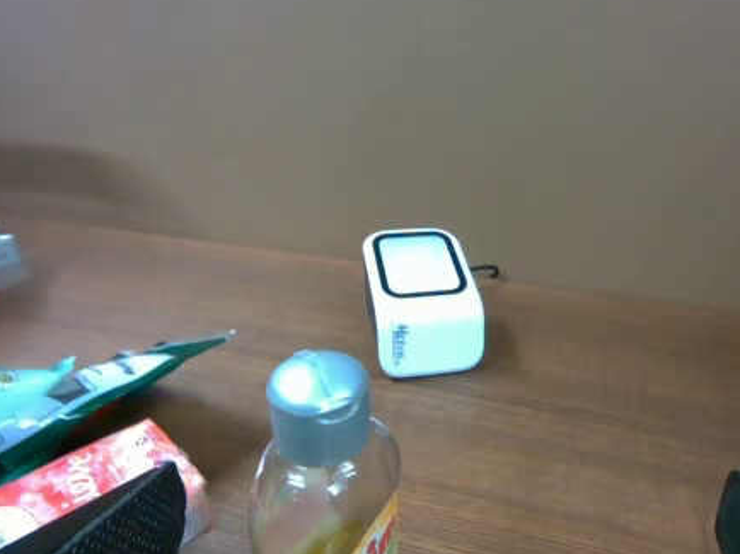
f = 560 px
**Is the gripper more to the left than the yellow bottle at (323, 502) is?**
no

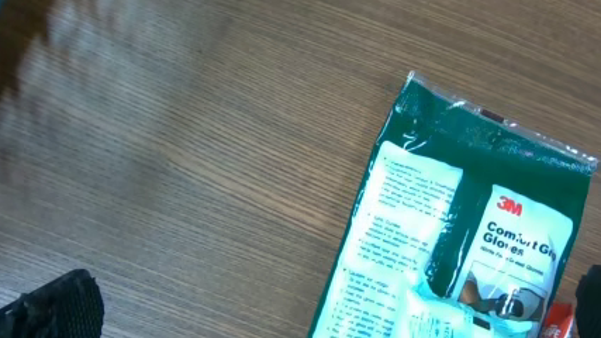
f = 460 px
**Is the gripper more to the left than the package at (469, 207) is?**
yes

